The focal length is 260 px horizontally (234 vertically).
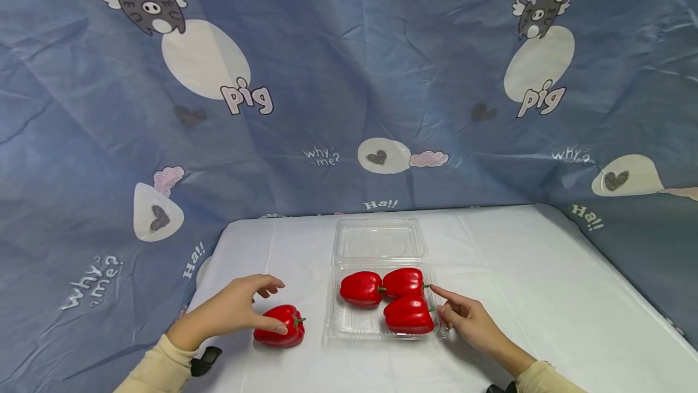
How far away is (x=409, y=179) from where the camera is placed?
0.665 m

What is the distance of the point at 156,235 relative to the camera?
0.458 m

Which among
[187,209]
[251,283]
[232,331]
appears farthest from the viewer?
[187,209]

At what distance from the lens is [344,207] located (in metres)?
0.775

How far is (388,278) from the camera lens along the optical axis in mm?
564

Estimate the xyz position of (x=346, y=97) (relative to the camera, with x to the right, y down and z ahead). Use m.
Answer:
(-0.018, -0.203, 0.483)

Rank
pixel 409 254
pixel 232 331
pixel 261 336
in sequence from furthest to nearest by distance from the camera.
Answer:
pixel 409 254 > pixel 261 336 > pixel 232 331

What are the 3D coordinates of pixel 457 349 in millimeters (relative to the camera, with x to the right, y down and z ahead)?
(194, 325, 499)

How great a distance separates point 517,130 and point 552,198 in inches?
12.60

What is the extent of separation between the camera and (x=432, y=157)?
594 mm

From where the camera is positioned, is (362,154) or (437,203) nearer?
(362,154)

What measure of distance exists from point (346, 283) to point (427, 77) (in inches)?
18.97

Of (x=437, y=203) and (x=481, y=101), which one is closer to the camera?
(x=481, y=101)

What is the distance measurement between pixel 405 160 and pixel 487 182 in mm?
278

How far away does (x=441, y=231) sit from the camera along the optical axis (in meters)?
0.725

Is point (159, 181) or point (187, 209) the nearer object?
point (159, 181)

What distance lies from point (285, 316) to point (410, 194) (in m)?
0.456

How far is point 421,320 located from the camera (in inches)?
18.79

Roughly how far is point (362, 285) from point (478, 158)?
0.439m

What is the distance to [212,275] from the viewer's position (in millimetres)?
636

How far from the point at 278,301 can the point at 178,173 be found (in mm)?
374

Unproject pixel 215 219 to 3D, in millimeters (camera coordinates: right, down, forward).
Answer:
(-376, 71, 701)

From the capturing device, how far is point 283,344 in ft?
1.615
